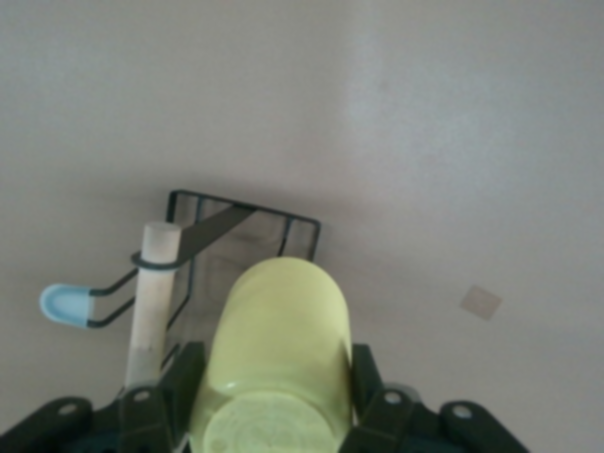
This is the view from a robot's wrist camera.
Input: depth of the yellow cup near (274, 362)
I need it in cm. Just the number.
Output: 12.1
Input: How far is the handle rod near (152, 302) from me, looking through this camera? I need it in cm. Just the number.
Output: 14.3
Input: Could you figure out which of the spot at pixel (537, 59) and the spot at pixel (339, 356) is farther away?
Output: spot at pixel (537, 59)
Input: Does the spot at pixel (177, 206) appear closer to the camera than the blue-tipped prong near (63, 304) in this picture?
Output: No.
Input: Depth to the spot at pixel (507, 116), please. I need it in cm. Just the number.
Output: 28.7
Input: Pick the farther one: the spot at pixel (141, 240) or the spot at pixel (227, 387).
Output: spot at pixel (141, 240)
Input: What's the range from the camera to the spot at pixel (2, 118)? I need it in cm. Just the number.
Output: 31.7
